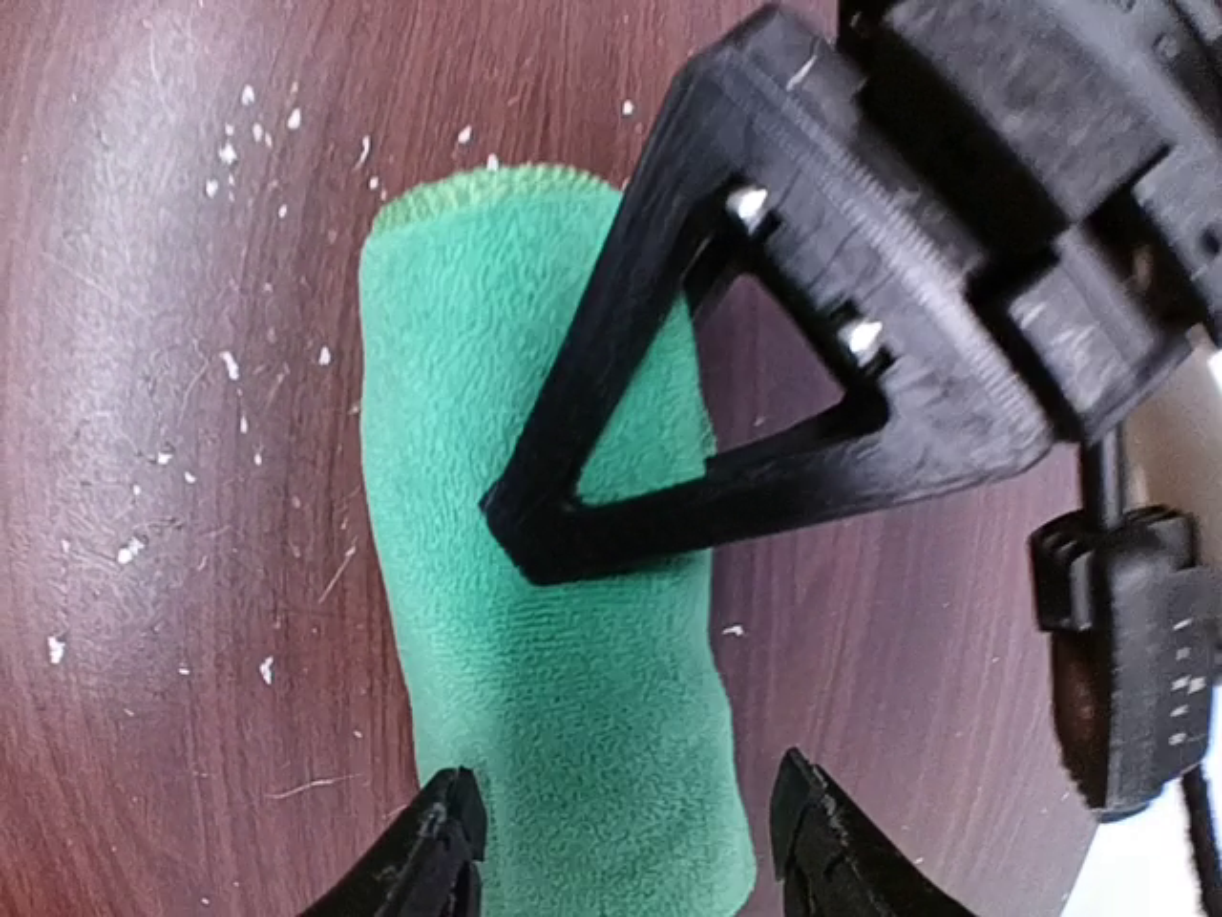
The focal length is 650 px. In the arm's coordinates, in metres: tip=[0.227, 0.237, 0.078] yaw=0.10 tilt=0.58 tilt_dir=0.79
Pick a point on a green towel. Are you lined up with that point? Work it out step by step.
Green towel: at (579, 698)
Where the gripper would land: (603, 773)
Offset right in the image ≈ -0.004 m
Offset up in the image ≈ 0.014 m
Image right, in the arm's axes = (cos(yaw), sin(yaw)) = (cos(0.10), sin(0.10)) = (0.995, 0.100)
Image up, in the arm's axes = (-sin(yaw), cos(yaw)) = (-0.100, 0.995)
Move = offset right × image right + offset up × image up = -0.004 × (0.995, 0.100) + 0.014 × (-0.100, 0.995) = (-0.005, 0.014) m
New position = tip + move = (0.227, 0.237) + (-0.005, 0.014) = (0.222, 0.251) m
Distance to move = √((-0.005)² + 0.014²) = 0.015 m
Lined up (within 0.02 m)? 0.015 < 0.02, so yes
